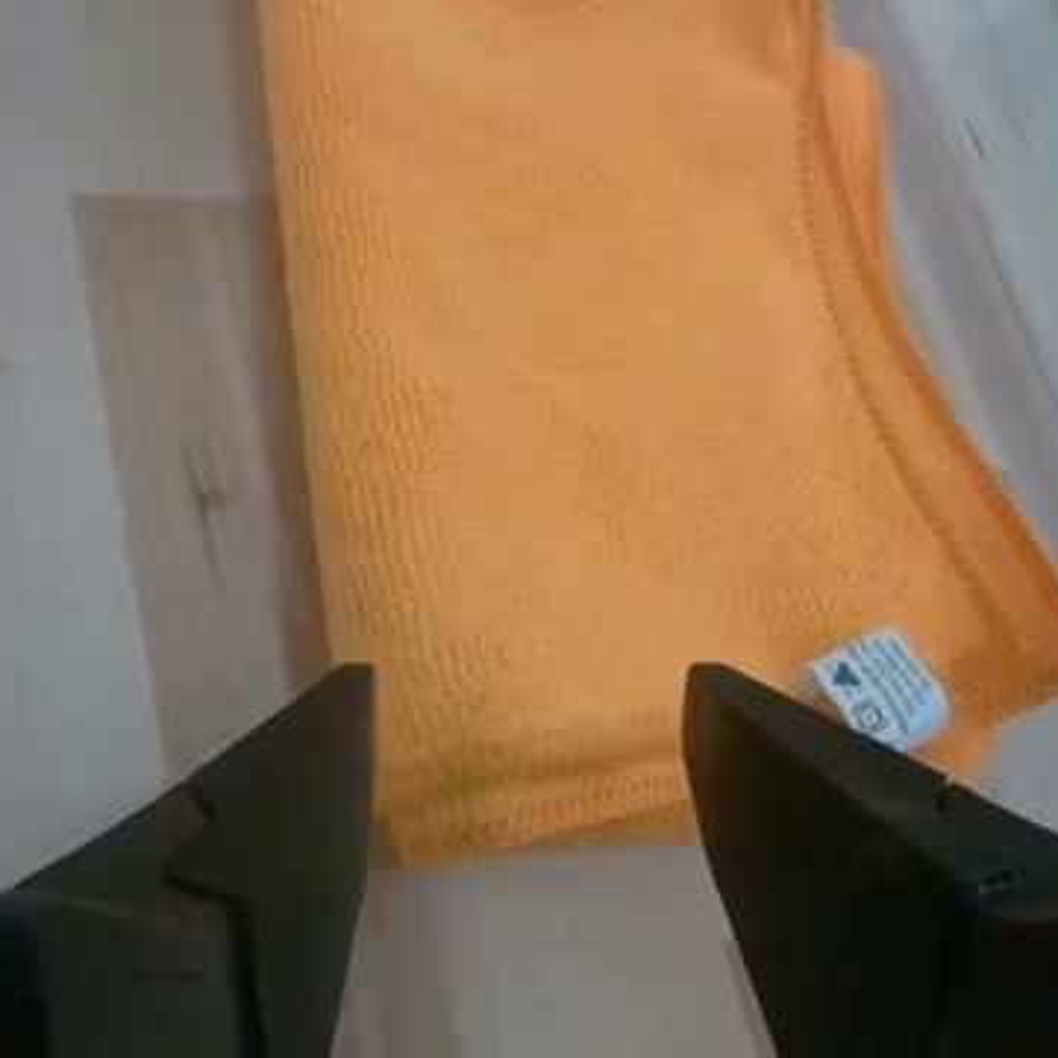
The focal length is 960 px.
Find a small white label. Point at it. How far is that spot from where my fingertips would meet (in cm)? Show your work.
Where the fingertips would meet: at (533, 697), depth ≈ 10.9 cm
Small white label: at (877, 692), depth ≈ 17.2 cm
Ahead = object depth − fingertip depth = 17.2 − 10.9 = 6.3 cm
Right of the fingertips ≈ 6.8 cm
Down from the fingertips ≈ 1.0 cm
Straight-line distance = √(ahead² + right² + down²) = √(6.3² + 6.8² + 1.0²) = 9.3 cm
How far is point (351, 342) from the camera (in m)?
0.159
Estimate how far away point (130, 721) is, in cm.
14.0
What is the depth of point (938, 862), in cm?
6.2
